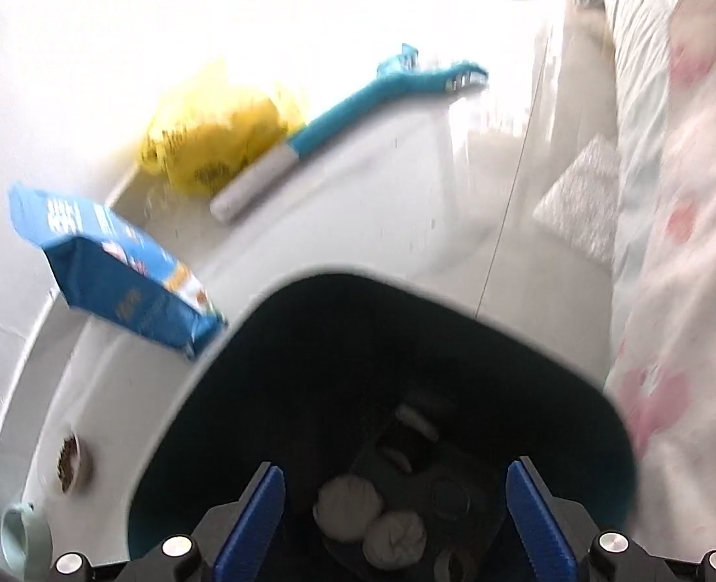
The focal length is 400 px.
(1) does the spot at (310, 405) exceed 55 centimetres in distance from the camera
Solution: No.
(2) In the actual world, the spot at (380, 341) is how far from the spot at (87, 545)?
Solution: 62.5 centimetres.
(3) depth from camera for the spot at (274, 272)
Solution: 61.3 centimetres.
